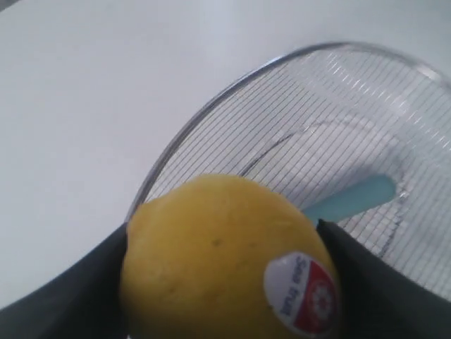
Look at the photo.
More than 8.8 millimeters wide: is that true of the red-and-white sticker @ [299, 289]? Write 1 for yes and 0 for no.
1
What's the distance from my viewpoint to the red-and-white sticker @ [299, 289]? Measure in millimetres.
Roughly 79 millimeters
